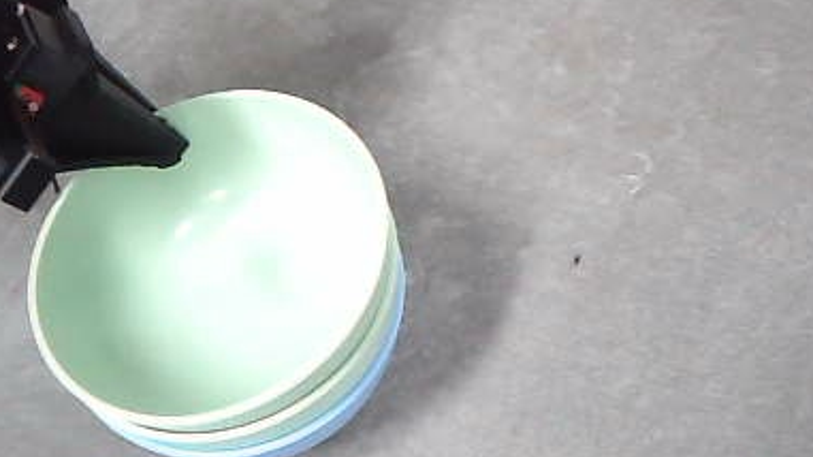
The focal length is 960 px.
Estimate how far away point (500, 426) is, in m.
0.391
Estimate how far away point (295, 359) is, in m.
0.392
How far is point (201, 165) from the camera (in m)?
0.398
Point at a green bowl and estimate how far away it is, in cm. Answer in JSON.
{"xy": [203, 289], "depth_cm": 40.6}
